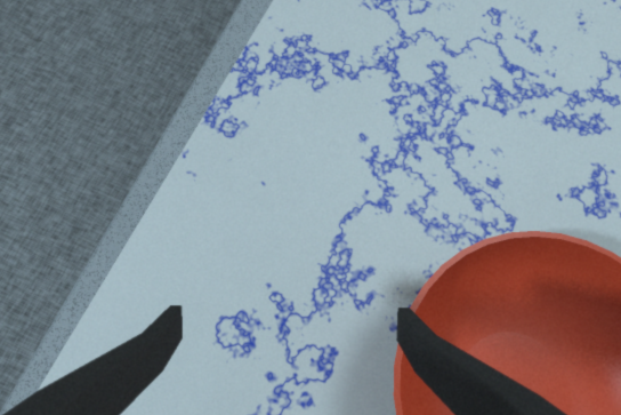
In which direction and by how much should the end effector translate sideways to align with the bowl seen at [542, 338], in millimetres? right by 139 millimetres
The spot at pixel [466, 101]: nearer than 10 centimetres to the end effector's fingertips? nope
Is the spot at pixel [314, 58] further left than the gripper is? nope
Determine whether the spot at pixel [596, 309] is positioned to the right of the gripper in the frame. yep
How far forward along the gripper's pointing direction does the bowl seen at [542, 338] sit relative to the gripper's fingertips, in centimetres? 10 centimetres
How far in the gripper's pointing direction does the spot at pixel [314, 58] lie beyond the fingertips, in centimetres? 17 centimetres
